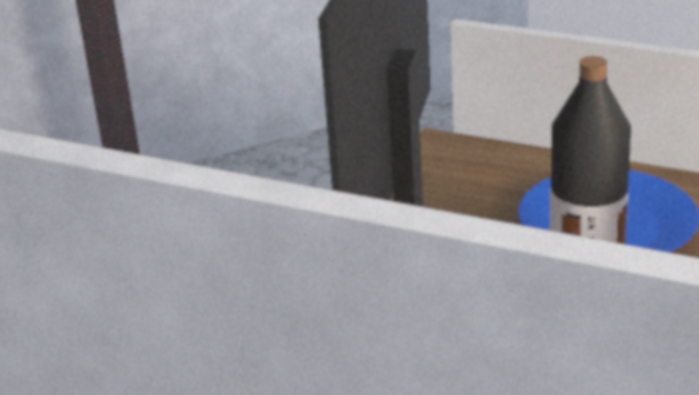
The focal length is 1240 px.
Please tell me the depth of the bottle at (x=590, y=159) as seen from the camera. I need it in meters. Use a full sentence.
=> As far as I can tell, the bottle at (x=590, y=159) is 1.31 meters from the camera.
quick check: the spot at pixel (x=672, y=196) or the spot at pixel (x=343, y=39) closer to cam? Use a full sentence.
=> Measured from the camera, the closer of the spot at pixel (x=672, y=196) and the spot at pixel (x=343, y=39) is the spot at pixel (x=343, y=39).
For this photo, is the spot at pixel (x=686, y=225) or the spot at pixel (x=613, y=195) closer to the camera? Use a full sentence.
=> Comparing the spot at pixel (x=686, y=225) with the spot at pixel (x=613, y=195), the nearer to the camera is the spot at pixel (x=613, y=195).
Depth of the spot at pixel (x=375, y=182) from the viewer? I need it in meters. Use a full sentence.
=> Relative to the camera, the spot at pixel (x=375, y=182) sits at a depth of 1.37 meters.
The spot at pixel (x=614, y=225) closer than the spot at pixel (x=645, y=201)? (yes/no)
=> yes
